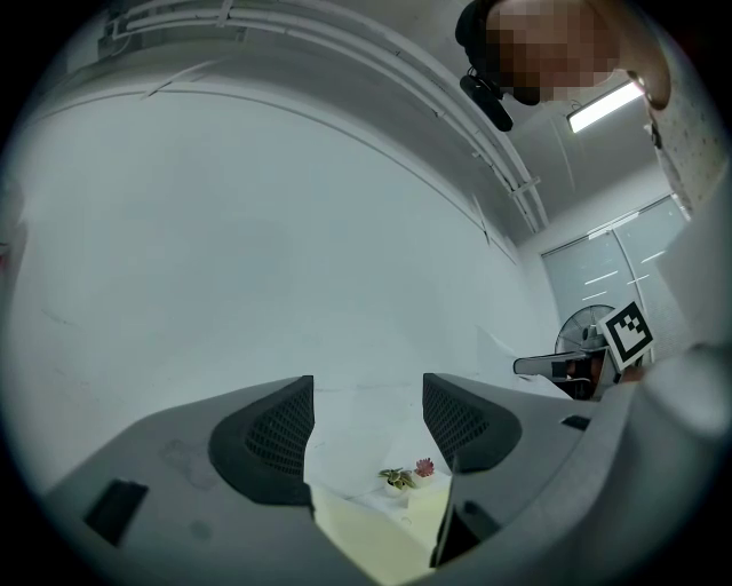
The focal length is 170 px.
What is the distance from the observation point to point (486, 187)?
2043mm

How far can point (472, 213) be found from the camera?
1.26m

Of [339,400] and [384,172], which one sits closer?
[339,400]

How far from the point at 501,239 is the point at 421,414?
2.19 m

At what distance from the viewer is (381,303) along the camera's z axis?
0.50m

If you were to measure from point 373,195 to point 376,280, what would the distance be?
380mm

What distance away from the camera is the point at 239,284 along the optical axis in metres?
0.32

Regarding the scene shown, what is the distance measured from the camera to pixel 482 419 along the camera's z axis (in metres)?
0.05

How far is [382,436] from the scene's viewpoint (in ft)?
1.23

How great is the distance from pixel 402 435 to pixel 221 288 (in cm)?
58.9

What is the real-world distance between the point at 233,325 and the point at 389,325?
0.39m

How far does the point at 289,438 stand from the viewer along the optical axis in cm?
6.1

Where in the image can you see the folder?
(367,538)

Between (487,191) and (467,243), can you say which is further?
(487,191)

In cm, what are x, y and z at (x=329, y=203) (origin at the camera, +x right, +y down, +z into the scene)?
(-12.5, -28.9, 51.7)

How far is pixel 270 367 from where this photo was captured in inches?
12.22

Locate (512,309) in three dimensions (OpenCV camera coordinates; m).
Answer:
(1.192, 0.145, 1.180)

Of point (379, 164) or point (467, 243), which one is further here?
point (467, 243)
